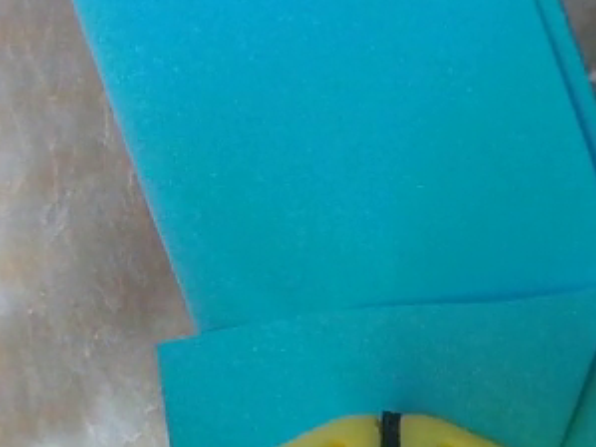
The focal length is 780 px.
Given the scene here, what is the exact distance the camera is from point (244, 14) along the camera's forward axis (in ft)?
0.317

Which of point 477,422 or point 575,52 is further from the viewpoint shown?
point 477,422

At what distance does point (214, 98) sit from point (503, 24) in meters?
0.056

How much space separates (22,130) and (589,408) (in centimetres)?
17.8

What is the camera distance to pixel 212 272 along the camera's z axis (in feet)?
0.427

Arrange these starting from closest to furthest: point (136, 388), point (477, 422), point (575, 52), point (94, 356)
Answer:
1. point (575, 52)
2. point (477, 422)
3. point (136, 388)
4. point (94, 356)

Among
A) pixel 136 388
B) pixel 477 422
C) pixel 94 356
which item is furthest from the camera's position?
pixel 94 356

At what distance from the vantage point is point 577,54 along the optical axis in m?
0.057

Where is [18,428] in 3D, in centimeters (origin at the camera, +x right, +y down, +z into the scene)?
(-12.8, 9.4, 39.0)

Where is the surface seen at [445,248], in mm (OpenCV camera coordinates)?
(15, 2, 78)

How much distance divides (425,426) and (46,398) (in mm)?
244

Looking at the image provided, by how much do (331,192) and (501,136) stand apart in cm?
3.0

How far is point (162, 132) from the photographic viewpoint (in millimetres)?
130

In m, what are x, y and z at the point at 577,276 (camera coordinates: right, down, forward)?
(0.024, 0.005, 0.064)

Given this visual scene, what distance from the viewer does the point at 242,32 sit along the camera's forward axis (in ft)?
0.323

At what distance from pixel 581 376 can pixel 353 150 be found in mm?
34

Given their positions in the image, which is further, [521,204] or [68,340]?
[68,340]

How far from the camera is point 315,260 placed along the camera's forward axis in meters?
0.101

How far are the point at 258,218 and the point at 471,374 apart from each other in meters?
0.042

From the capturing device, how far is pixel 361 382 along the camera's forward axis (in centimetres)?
10.0

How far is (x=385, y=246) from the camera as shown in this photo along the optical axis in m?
0.087

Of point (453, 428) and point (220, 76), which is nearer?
point (453, 428)

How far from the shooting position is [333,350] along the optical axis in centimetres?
10.3
